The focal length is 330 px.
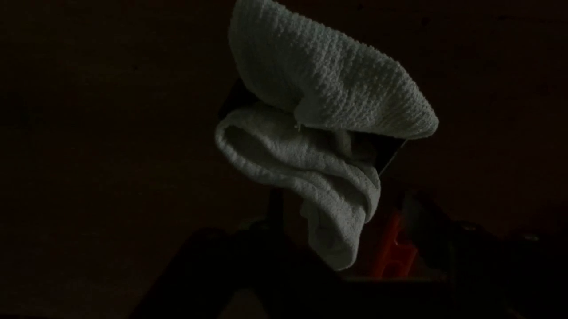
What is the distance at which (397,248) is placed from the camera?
0.419m

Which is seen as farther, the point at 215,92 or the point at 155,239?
the point at 155,239

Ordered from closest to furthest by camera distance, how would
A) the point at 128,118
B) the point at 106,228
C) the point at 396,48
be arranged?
1. the point at 396,48
2. the point at 128,118
3. the point at 106,228

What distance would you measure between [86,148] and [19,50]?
5.01 inches

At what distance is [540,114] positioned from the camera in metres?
0.364

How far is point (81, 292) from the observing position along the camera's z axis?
481 mm

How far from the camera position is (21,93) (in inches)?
15.16

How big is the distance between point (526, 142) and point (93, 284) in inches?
23.65

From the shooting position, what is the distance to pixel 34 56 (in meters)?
0.370

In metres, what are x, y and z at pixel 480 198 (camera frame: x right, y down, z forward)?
(0.242, 0.046, 0.402)

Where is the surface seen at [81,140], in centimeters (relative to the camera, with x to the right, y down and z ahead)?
(-25.0, -2.6, 40.1)

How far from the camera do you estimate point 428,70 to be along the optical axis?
354mm

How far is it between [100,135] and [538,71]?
50.3 cm

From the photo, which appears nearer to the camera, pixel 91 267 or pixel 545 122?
pixel 545 122

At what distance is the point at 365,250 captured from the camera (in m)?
0.438

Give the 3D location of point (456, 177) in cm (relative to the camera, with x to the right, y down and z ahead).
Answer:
(20.8, 1.9, 39.5)

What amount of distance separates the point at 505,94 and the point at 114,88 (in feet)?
1.443

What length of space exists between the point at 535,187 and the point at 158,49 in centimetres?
47.1

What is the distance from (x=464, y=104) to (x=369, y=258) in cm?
22.7

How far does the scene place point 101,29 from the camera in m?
0.356

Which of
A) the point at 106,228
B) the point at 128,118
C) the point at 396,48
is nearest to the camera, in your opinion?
the point at 396,48

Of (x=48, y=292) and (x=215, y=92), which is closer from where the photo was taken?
(x=215, y=92)

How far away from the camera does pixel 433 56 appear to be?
1.145 ft
